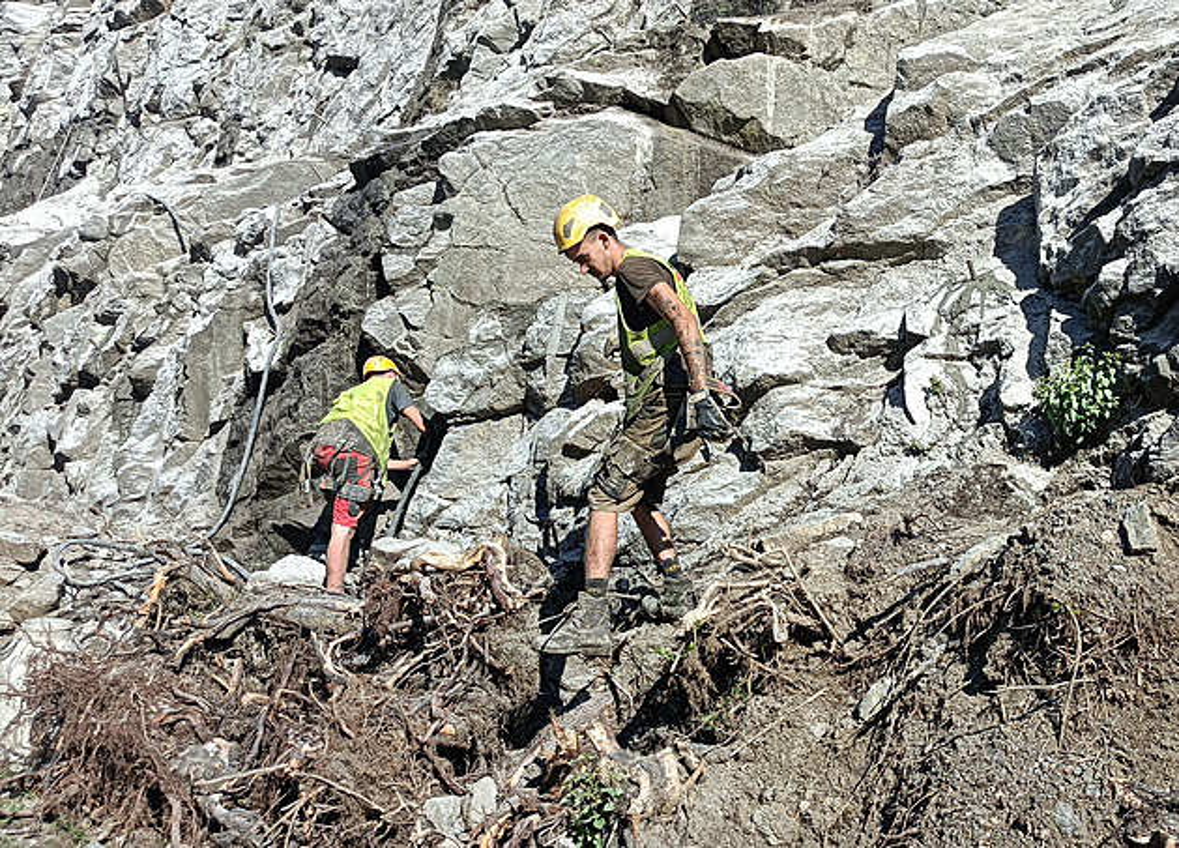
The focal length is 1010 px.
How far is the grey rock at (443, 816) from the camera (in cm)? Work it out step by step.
Endpoints: (422, 813), (462, 813)
Actual size ≈ 21.9 cm
Apparent size = 462 - 422 = 40 px
Distance from the camera = focal length · actual size / apparent size = 1010 · 21.9 / 40 = 553.0 cm
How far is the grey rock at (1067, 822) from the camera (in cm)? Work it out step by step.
Endpoints: (1057, 802), (1080, 839)
Actual size ≈ 15.0 cm
Apparent size = √((1080 - 1057)² + (839 - 802)²) = 44 px
Distance from the camera = focal length · actual size / apparent size = 1010 · 15.0 / 44 = 344.3 cm
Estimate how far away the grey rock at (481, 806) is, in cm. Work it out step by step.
Endpoints: (480, 778), (477, 827)
Actual size ≈ 26.3 cm
Apparent size = √((480 - 477)² + (827 - 778)²) = 49 px
Distance from the camera = focal length · actual size / apparent size = 1010 · 26.3 / 49 = 542.1 cm
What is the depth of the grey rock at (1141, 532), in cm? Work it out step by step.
Endpoints: (1139, 502), (1139, 555)
Actual size ≈ 21.7 cm
Apparent size = 555 - 502 = 53 px
Distance from the camera = focal length · actual size / apparent size = 1010 · 21.7 / 53 = 413.5 cm
